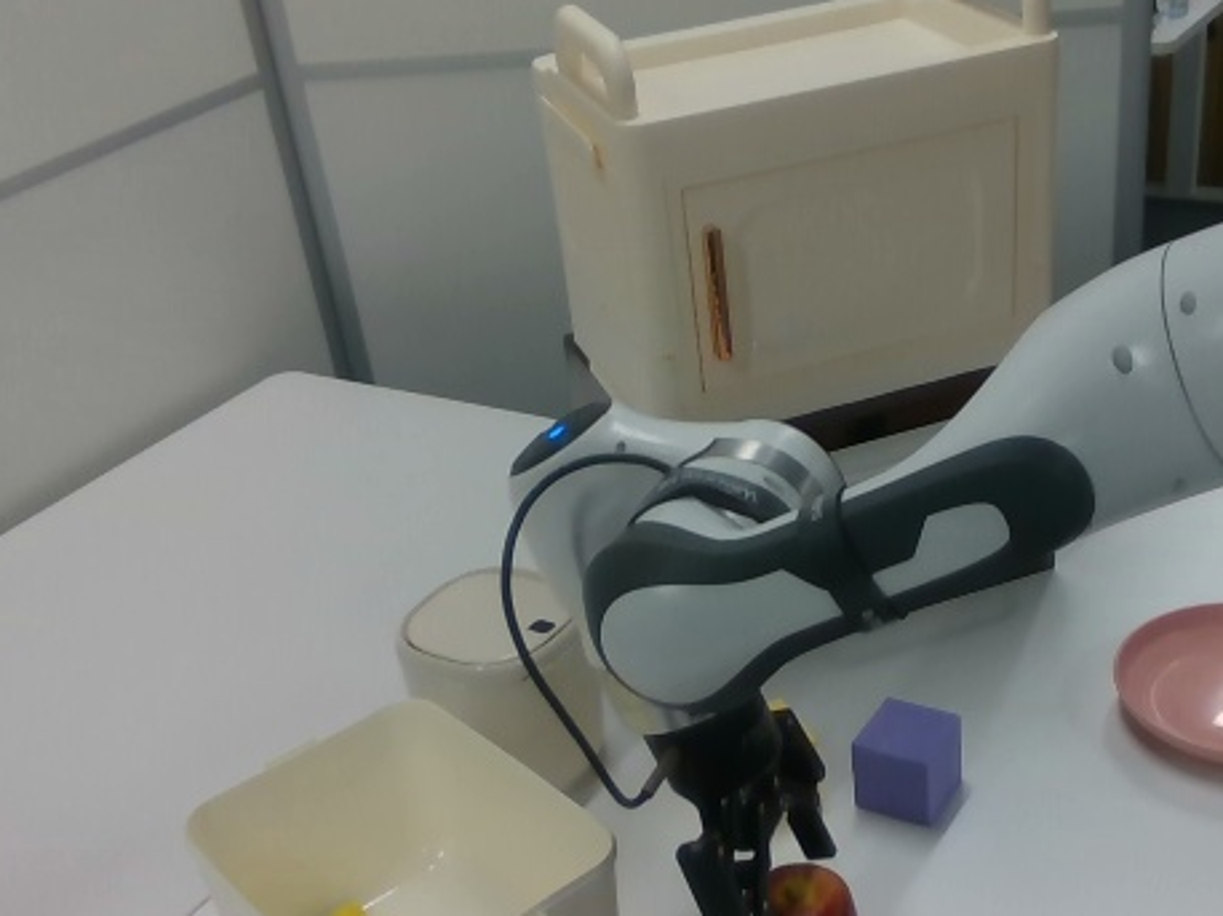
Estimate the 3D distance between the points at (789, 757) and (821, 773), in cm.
2.4
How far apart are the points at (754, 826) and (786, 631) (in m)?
0.245
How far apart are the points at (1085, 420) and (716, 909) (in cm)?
40.2
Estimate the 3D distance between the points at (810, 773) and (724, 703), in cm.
26.5
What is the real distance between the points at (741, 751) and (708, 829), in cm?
5.4
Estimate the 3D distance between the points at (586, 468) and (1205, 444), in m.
0.321
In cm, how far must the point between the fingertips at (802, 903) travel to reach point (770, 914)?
6.0
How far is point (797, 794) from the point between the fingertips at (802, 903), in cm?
7.3
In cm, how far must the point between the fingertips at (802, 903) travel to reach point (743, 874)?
7.5
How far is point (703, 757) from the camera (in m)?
0.928
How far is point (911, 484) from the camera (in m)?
0.708
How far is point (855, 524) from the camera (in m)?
0.717
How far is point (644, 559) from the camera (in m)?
0.761
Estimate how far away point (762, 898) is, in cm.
95.8
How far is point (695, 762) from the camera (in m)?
0.932
